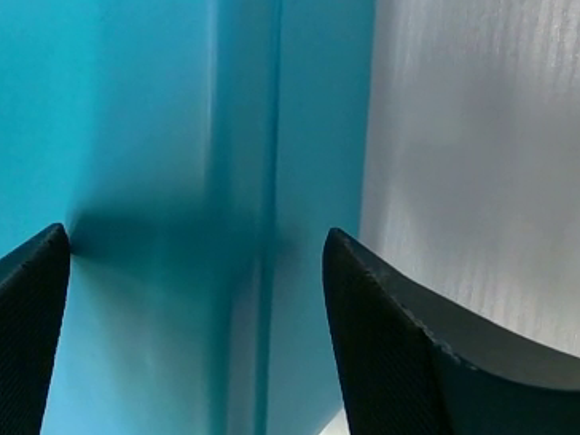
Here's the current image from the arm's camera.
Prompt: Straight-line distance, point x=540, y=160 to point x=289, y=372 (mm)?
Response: 80

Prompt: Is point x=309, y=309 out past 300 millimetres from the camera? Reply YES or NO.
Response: NO

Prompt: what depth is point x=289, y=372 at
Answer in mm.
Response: 155

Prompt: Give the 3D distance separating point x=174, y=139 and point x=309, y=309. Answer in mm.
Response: 61

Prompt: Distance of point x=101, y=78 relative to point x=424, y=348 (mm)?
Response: 85

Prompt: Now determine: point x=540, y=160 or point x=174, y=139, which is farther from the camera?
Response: point x=540, y=160

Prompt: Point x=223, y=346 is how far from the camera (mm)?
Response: 133

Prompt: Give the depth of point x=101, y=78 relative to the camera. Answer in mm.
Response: 129

